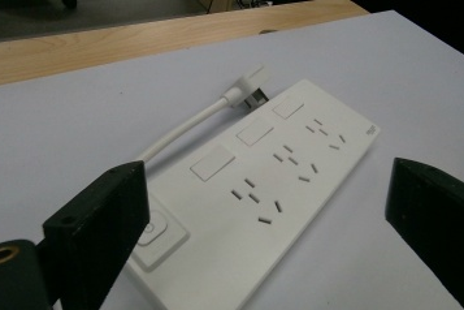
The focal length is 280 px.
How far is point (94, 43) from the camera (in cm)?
31.4
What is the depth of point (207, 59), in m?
0.297
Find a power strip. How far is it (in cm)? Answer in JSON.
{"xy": [238, 198], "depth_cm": 17.2}
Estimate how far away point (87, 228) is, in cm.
6.4
